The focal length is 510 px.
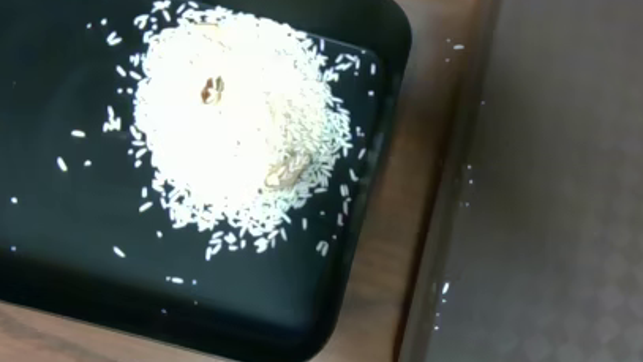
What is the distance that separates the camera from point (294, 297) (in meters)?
0.259

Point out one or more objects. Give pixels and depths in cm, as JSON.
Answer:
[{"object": "rice crumbs", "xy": [236, 117], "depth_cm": 28.1}]

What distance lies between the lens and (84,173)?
0.281 m

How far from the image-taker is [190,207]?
273 millimetres

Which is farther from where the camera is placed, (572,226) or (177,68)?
(177,68)

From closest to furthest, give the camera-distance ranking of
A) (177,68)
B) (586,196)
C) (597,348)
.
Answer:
1. (597,348)
2. (586,196)
3. (177,68)

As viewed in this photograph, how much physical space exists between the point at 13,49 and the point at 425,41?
0.222 m

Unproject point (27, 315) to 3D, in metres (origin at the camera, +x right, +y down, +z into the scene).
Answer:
(-0.140, 0.065, 0.265)

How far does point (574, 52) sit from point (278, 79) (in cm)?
17.2

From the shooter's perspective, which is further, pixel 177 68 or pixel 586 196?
pixel 177 68

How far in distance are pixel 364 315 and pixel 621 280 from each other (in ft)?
0.457

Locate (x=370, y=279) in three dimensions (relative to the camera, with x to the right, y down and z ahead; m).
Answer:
(0.026, 0.051, 0.262)

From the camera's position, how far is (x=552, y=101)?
0.281 metres

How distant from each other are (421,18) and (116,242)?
206mm

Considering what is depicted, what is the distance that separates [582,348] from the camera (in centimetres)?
24.3

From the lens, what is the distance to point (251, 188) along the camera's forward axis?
273mm

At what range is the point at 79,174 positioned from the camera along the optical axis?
0.920 ft

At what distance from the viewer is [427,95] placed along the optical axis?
28.8 cm
